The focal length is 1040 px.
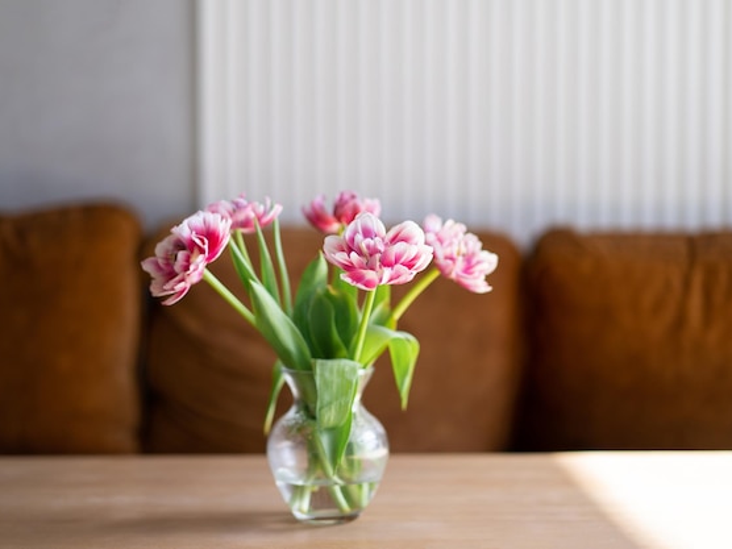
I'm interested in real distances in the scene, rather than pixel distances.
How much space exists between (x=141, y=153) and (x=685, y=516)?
1533 millimetres

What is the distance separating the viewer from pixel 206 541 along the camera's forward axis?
1071 millimetres

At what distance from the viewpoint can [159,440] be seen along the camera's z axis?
2.06 meters

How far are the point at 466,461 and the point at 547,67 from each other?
110 cm

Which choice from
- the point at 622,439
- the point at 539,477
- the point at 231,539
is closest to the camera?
the point at 231,539

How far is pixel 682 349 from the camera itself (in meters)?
1.95

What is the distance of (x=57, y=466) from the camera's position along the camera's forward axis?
1477 millimetres

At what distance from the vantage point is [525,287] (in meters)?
2.12

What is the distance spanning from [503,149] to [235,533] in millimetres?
1372

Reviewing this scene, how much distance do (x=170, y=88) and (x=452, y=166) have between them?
647 mm

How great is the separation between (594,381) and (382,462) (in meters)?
0.97

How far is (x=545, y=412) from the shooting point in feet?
6.70

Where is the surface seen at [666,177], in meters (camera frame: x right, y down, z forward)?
(0.66, -0.21, 2.27)

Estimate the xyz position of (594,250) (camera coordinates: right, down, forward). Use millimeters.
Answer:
(451, -47, 2059)

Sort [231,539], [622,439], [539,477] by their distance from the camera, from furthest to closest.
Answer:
[622,439] → [539,477] → [231,539]

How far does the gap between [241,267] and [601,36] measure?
142cm

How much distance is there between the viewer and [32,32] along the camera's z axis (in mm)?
2314

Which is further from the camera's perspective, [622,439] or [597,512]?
[622,439]

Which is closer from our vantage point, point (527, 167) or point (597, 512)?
point (597, 512)

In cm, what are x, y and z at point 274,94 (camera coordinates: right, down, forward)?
(-20, -39, 229)

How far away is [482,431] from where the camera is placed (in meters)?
2.03

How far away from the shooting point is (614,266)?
2.02 metres
